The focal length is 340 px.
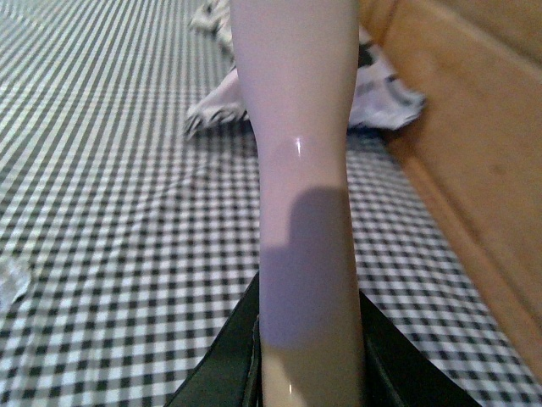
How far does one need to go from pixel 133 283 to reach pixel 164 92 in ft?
1.335

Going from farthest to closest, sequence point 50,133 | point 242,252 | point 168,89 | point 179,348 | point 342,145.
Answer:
point 168,89, point 50,133, point 242,252, point 179,348, point 342,145

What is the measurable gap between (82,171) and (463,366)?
53.5cm

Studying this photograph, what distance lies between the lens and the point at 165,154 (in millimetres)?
507

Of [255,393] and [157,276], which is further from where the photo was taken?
[157,276]

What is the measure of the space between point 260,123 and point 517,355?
45.0 cm

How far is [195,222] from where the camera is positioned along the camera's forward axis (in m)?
0.428

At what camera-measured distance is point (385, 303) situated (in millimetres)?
401

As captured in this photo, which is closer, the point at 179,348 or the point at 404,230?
the point at 179,348

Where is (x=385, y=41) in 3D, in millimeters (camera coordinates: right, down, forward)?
(222, -321, 649)

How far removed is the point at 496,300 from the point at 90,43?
90.6 cm

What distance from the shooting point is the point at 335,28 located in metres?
0.099

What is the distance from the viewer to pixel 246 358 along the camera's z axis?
0.215 ft

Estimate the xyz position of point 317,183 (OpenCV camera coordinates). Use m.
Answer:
(0.011, -0.006, 0.084)

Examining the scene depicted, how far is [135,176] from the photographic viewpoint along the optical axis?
0.470 m

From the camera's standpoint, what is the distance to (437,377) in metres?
0.063

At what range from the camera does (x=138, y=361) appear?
1.035 feet

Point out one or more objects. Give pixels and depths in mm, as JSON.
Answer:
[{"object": "brush", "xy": [301, 170], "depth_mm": 86}, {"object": "trash", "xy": [10, 279], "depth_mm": 347}]
